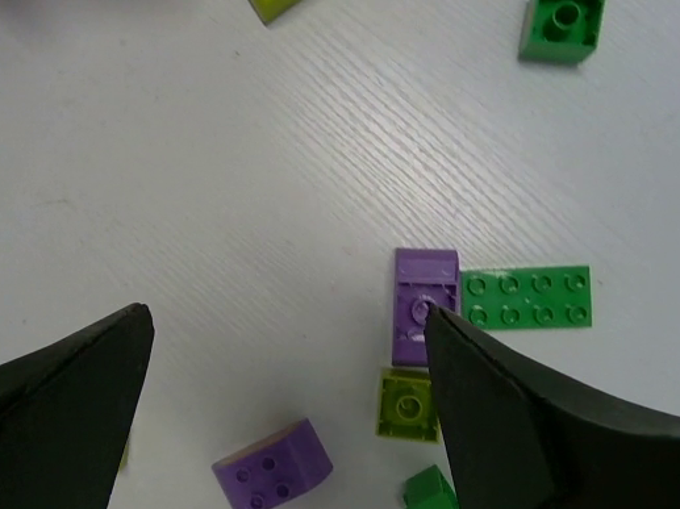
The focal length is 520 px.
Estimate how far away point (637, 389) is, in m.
0.264
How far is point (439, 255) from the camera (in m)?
0.263
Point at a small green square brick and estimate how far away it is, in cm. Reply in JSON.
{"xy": [562, 28], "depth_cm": 24.6}
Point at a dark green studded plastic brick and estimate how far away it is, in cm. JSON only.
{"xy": [514, 297], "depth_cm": 26.3}
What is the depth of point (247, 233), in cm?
29.4
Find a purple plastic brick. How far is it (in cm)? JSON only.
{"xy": [275, 470], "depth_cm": 27.4}
